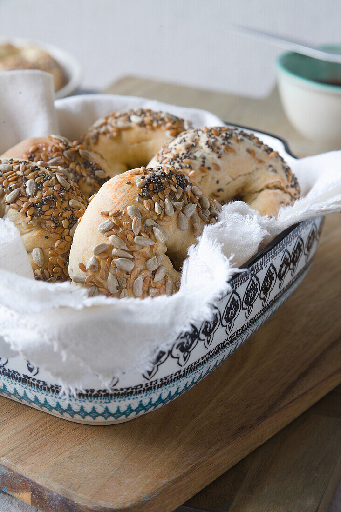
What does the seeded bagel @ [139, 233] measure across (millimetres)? That'd be about 90 millimeters.
